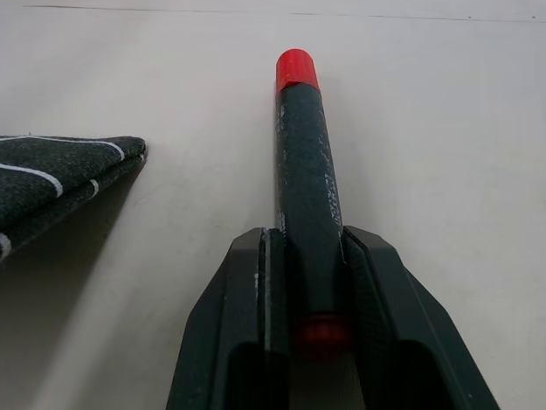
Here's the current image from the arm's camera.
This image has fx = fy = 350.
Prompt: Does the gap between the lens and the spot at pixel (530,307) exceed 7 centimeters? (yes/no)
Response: Yes

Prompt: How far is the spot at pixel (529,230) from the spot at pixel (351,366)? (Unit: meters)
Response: 0.072 meters

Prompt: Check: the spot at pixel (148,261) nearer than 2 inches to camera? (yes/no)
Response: No

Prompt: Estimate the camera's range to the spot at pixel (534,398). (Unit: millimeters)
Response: 78 millimeters

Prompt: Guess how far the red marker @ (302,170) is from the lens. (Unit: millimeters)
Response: 99 millimeters

